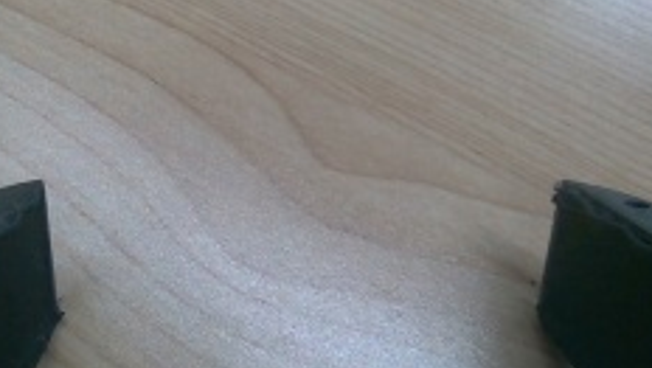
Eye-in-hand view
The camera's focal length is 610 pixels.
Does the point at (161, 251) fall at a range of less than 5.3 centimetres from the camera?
no
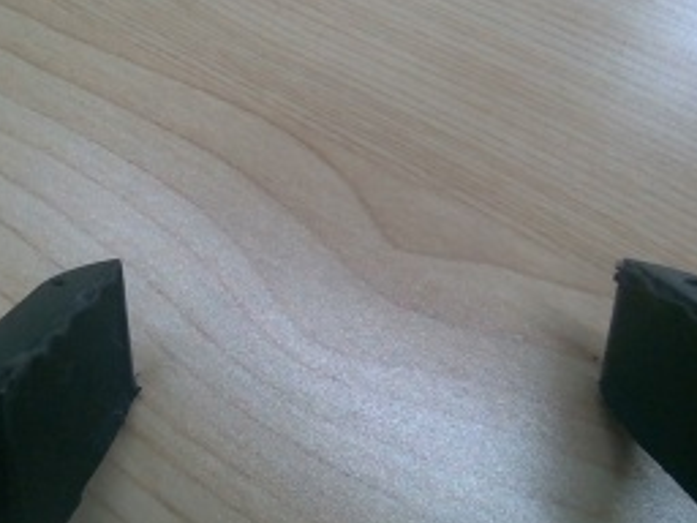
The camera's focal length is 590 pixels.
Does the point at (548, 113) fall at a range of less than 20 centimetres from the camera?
yes
